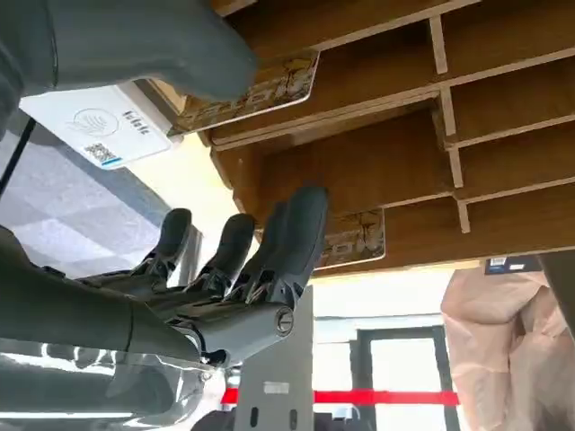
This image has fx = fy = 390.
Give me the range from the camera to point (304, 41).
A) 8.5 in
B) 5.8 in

B) 5.8 in

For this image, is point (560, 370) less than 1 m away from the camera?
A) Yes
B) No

A) Yes

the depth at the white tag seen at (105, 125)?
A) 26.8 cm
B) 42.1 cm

A) 26.8 cm

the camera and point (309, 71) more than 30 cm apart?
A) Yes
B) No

B) No

